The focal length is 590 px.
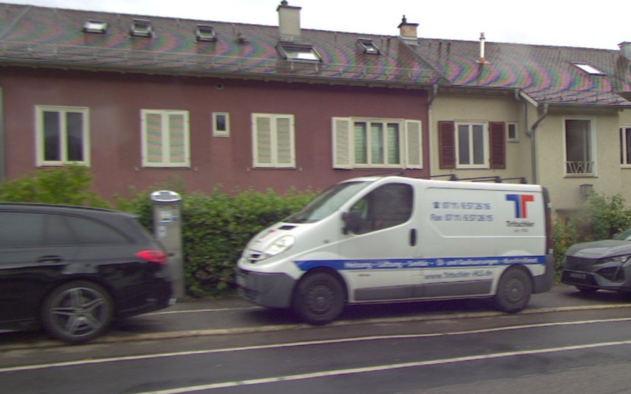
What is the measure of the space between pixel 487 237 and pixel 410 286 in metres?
1.42

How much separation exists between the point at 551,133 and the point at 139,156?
470 inches

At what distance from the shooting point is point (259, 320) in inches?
298

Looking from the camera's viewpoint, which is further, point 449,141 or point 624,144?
point 624,144

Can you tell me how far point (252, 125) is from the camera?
55.6 feet

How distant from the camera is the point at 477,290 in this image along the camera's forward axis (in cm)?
844

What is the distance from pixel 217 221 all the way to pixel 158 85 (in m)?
7.31

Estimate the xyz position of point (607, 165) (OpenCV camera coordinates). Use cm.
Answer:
(929, -98, 1779)

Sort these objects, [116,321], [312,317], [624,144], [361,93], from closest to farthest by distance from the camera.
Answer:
[116,321] < [312,317] < [361,93] < [624,144]

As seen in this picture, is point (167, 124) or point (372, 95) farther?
point (372, 95)

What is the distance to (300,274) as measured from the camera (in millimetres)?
7642

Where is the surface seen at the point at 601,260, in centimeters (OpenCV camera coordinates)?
(499, 105, 970)

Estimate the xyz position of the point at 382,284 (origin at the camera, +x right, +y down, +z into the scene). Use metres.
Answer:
(0.91, 1.13, 7.82)

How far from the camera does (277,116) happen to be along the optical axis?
17123 millimetres

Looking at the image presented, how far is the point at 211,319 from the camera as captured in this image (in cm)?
779

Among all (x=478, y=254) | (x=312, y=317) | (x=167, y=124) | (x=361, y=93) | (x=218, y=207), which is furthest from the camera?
(x=361, y=93)

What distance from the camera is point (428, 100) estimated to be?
1824 cm

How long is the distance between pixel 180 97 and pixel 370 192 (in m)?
10.1

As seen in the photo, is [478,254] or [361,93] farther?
[361,93]

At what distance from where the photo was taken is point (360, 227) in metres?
7.76

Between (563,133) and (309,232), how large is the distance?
1575cm

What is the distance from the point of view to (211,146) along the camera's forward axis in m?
16.7

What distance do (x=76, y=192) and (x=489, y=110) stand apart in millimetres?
12359
